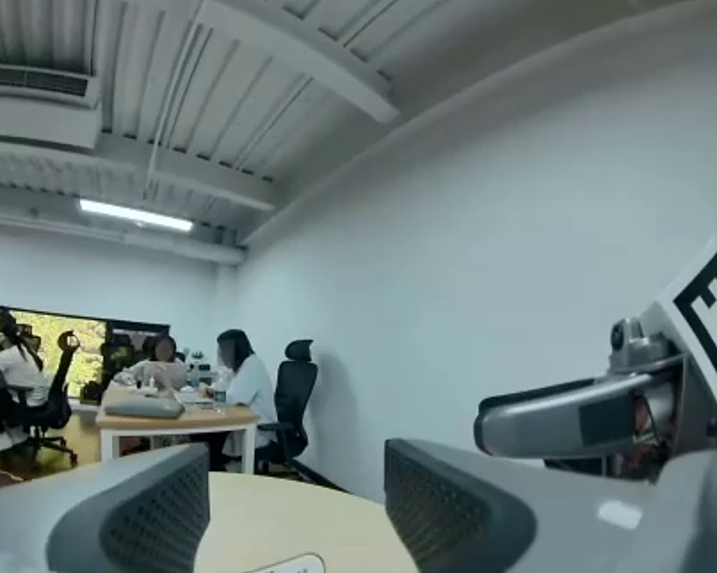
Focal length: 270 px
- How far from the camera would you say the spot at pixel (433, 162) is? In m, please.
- 1.62 m
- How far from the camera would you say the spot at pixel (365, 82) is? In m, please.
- 1.45 m
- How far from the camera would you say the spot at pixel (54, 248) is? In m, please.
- 2.15 m
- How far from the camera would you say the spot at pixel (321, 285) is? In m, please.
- 2.20 m
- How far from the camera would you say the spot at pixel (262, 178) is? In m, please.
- 2.68 m
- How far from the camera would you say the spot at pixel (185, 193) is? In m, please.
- 2.72 m
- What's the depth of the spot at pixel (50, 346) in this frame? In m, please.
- 2.04 m
